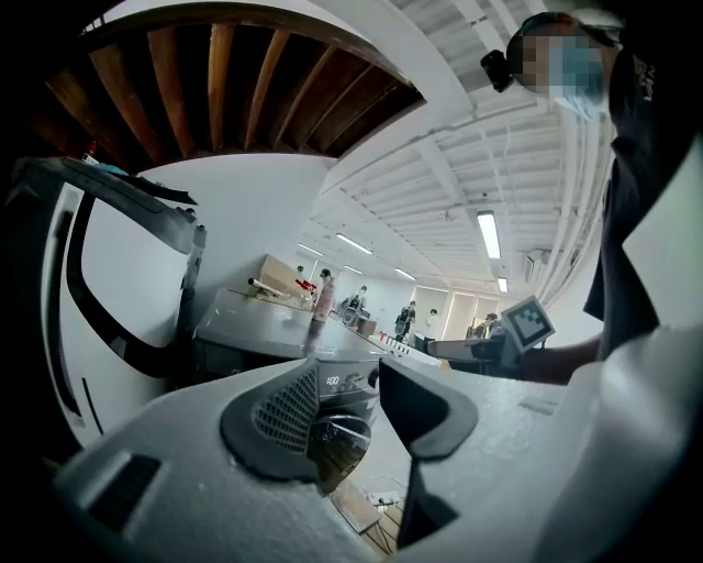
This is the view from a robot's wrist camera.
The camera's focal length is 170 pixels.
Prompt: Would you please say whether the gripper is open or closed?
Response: It is open

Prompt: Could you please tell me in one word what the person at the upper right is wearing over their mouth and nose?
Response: Mask

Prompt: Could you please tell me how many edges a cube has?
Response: Twelve edges

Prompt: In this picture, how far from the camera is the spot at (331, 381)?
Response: Around 0.37 m

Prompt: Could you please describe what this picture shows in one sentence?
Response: A wide fisheye view past a gripper's dark fingers shows a white-walled room with wooden stairs overhead, a counter, ceiling lights and several people.

